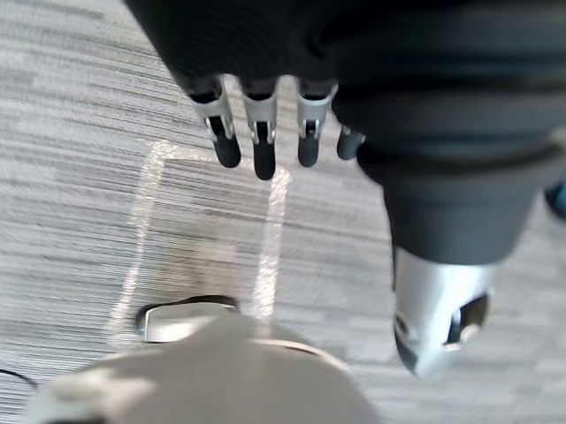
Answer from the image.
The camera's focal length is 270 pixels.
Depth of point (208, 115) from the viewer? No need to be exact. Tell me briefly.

From where the picture was taken, point (208, 115) is about 0.13 m away.

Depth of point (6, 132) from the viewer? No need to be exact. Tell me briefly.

From where the picture was taken, point (6, 132) is about 0.50 m away.

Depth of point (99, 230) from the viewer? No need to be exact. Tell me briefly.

From where the picture was taken, point (99, 230) is about 0.51 m away.

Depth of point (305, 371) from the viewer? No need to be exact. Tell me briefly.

From where the picture was taken, point (305, 371) is about 0.19 m away.

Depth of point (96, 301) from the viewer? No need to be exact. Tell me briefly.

From where the picture was taken, point (96, 301) is about 0.49 m away.

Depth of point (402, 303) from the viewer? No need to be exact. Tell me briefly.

From where the picture was taken, point (402, 303) is about 0.08 m away.

